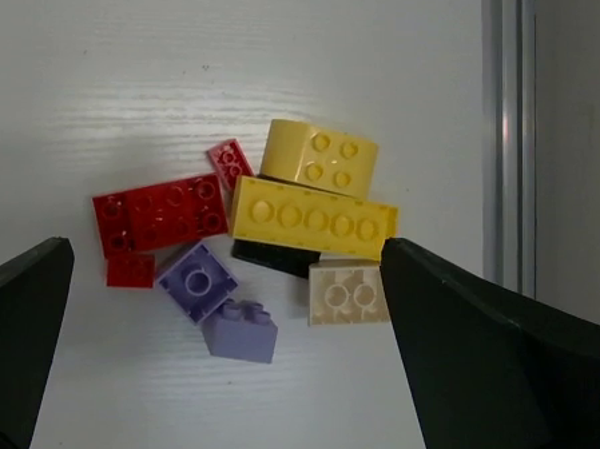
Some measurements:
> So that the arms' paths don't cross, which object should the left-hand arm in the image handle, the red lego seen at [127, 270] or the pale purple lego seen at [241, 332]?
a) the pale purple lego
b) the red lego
b
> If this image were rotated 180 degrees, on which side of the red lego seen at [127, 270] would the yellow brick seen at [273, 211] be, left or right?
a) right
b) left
b
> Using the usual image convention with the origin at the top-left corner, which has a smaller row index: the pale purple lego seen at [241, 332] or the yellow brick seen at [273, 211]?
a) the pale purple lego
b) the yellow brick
b
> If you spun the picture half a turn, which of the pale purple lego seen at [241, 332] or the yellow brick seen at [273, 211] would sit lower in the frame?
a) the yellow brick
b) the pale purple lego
a
